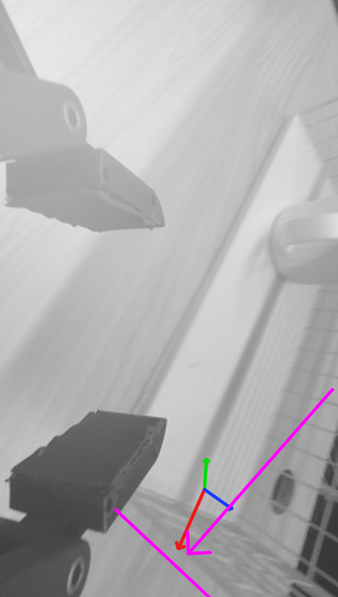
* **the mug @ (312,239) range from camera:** 24.7 cm
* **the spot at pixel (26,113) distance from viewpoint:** 5.2 cm
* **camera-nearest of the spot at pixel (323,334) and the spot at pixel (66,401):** The spot at pixel (66,401)
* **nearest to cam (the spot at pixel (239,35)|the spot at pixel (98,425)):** The spot at pixel (98,425)
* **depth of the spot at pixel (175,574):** 28.1 cm
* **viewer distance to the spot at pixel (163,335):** 26.7 cm
